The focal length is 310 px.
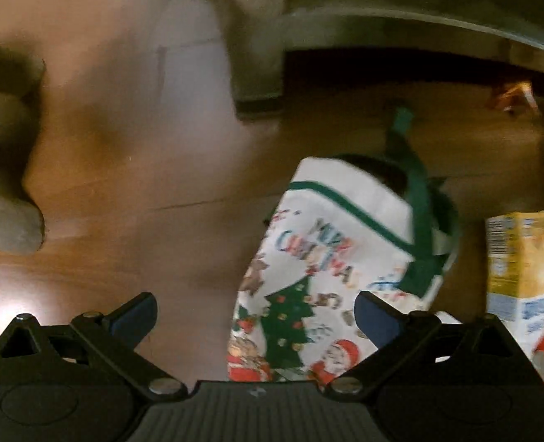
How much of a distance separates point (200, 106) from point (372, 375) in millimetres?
221

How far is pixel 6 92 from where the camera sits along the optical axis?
0.228 m

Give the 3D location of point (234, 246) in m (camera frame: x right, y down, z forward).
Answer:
(-0.026, 0.018, 0.218)

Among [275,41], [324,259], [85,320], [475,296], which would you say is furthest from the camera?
[475,296]

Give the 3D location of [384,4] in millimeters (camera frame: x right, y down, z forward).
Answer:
(61, -113, 125)

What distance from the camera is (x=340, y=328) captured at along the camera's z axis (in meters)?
0.184

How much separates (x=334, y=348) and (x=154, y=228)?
153mm

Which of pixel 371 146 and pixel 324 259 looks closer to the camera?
pixel 324 259

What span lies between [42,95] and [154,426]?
32.3 cm

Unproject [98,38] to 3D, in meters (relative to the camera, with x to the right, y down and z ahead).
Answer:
(-0.174, -0.186, 0.236)

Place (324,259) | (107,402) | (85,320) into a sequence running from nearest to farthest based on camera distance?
(107,402), (85,320), (324,259)

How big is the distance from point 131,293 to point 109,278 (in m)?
0.023

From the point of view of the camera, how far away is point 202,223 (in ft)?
0.719

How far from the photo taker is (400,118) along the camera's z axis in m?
0.224

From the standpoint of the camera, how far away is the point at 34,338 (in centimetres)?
6.5

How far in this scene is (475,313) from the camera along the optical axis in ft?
0.701

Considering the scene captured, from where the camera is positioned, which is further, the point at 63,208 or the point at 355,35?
the point at 63,208

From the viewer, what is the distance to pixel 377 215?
7.33 inches

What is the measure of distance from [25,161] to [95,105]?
9.2 cm

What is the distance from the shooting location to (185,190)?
8.69 inches

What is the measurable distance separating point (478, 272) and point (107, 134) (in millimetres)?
332

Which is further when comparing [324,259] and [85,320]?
[324,259]

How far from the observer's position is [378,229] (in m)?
0.186
